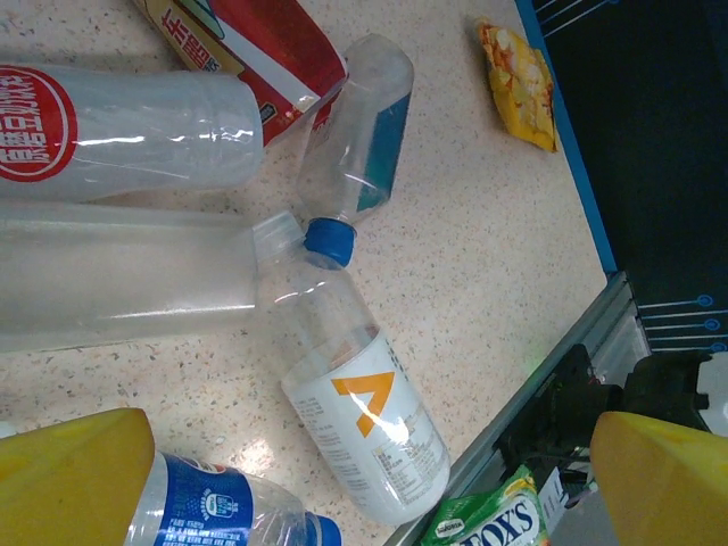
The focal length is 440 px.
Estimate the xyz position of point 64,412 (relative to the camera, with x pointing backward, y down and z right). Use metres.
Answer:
(-0.199, 0.064, -0.136)

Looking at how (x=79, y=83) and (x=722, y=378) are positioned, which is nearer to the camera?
(x=79, y=83)

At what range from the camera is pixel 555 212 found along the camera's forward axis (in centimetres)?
54.8

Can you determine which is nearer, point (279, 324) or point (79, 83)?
point (79, 83)

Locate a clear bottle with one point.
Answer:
[125,267]

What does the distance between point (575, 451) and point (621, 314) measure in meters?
0.278

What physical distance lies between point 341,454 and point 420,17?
40.1 cm

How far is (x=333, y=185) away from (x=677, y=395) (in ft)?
1.033

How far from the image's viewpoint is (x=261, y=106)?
240 millimetres

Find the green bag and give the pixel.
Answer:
(489, 523)

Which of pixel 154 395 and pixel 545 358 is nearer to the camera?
pixel 154 395

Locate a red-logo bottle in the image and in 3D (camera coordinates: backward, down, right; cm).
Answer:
[114, 125], at (-18.0, -6.0, -10.2)

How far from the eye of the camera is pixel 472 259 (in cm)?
41.9

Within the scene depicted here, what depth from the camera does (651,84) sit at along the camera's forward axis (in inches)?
22.30

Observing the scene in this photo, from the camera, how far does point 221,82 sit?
0.209 meters

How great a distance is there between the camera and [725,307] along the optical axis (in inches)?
23.33

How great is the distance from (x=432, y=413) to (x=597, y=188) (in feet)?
1.580

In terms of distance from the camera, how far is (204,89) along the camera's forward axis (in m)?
0.203

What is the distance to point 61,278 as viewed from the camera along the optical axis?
161 mm

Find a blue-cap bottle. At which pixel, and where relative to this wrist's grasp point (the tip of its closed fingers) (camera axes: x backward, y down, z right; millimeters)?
[358, 142], offset (-185, -116, -4)

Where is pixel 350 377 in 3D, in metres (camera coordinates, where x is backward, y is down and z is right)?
(-0.228, 0.054, -0.007)

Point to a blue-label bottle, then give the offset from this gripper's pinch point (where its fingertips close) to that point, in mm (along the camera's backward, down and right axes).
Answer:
(205, 506), offset (-86, 62, -66)
